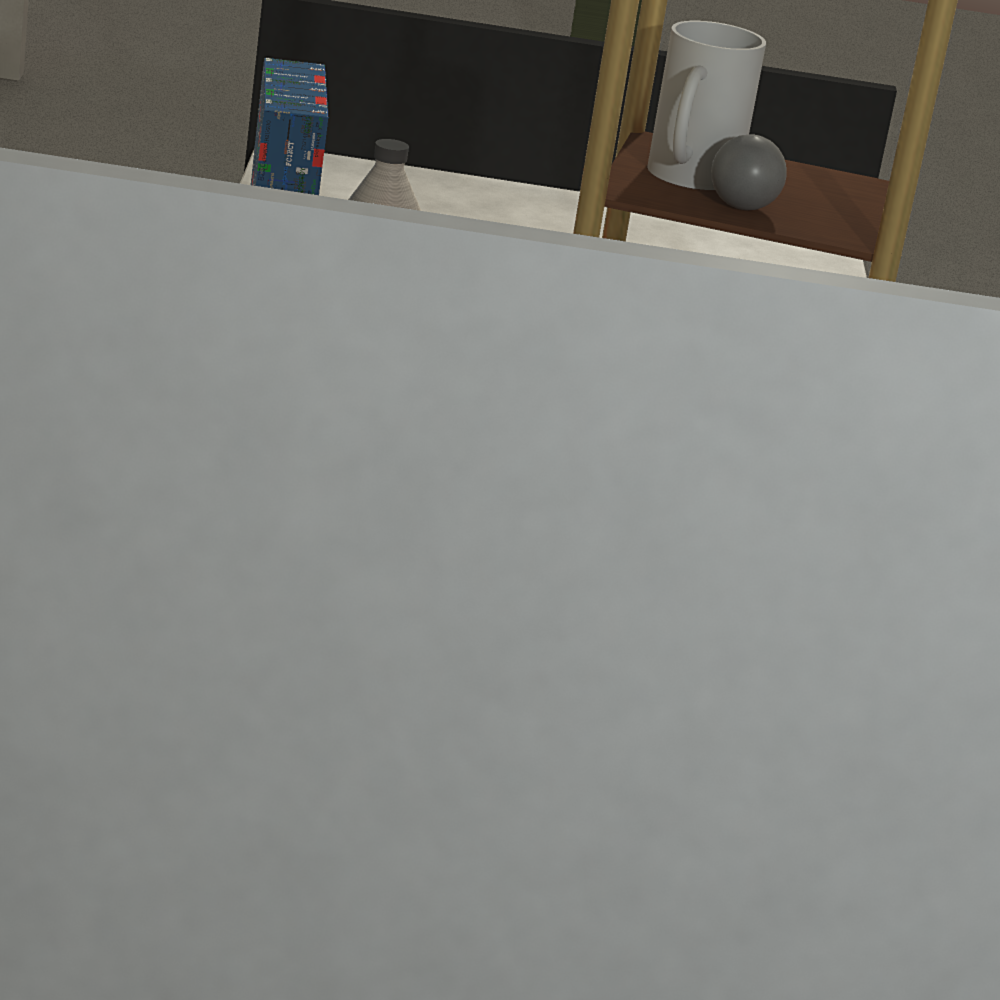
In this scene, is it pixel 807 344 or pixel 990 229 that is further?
pixel 990 229

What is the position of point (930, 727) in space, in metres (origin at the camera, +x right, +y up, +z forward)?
(0.240, -0.127, 1.479)

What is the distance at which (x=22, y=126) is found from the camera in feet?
15.529

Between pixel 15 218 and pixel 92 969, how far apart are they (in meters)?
0.470

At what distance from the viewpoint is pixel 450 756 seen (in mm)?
1501

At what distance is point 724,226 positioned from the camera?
1.973 meters

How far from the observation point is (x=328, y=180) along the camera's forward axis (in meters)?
2.847

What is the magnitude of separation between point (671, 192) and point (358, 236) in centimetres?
68.8

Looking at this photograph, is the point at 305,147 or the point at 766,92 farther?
the point at 766,92

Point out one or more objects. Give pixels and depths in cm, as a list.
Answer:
- ball [748, 172]: 197.0 cm

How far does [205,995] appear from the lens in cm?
157.9

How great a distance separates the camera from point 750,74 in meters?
2.008

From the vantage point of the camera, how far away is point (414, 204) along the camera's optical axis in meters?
2.376

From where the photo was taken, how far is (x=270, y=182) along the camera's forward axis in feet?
7.860

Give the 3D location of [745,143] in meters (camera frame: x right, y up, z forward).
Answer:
(0.183, 0.266, 1.978)

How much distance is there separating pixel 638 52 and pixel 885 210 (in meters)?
0.288

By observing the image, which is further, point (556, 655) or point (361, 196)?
point (361, 196)

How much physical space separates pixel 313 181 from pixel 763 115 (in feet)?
2.233
